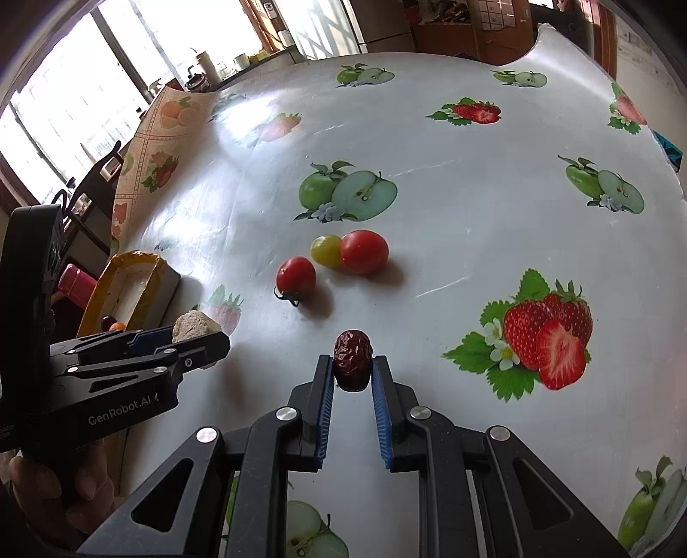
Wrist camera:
Q: What's the camera depth reading for the dark red date at column 351, row 349, in metres? Digits only.
A: 0.119
Q: Actual length of the dark red date at column 351, row 349, please. In metres, please. Digits only.
A: 0.029
Q: Grasp planning: width of the dark red date at column 351, row 349, in metres? Digits only.
A: 0.017
